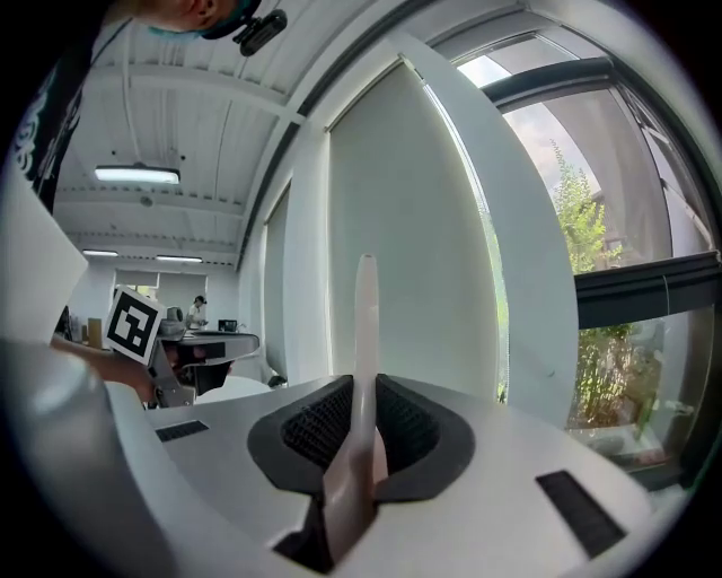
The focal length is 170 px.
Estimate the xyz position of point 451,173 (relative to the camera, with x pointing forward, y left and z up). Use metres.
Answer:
(0.438, -0.274, 0.364)

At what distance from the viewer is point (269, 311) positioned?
206.0 centimetres

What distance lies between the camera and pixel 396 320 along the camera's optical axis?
22.97 inches

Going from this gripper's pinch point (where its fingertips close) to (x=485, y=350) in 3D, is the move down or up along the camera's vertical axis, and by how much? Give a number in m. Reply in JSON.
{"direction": "down", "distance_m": 0.100}

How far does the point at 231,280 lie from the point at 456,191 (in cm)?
618.3

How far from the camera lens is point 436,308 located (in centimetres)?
47.9

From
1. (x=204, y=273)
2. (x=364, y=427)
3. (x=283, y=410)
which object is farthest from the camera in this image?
(x=204, y=273)

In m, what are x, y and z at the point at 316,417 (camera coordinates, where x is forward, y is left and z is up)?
(0.069, 0.023, -0.061)

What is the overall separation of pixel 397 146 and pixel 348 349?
938 mm

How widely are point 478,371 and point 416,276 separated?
33.2 cm

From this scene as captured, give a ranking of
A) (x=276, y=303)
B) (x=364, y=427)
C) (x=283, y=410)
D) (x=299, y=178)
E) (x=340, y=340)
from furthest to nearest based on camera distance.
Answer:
(x=276, y=303) > (x=299, y=178) > (x=340, y=340) > (x=364, y=427) > (x=283, y=410)

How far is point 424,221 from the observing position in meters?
0.515

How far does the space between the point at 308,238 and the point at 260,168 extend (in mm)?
1565

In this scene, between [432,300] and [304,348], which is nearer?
[432,300]

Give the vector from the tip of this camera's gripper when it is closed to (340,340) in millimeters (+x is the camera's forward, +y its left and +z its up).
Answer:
(723, 111, -198)

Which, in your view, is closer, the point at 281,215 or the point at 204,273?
the point at 281,215

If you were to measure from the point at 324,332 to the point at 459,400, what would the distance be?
0.925m

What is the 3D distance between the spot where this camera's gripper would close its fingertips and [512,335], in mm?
404

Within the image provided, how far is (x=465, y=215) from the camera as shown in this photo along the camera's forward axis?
0.417 m

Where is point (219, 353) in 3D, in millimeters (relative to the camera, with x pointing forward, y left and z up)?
(159, 169, -75)

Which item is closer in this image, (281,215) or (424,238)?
(424,238)

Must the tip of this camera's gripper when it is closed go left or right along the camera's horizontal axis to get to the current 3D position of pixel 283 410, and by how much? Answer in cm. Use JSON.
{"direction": "left", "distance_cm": 2.8}

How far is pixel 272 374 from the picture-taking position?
1500 millimetres

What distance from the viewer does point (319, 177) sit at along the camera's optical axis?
102.3cm

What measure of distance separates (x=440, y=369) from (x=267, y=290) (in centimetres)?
226.2

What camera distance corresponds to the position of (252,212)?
239.8cm

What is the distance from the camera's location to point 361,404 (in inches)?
3.91
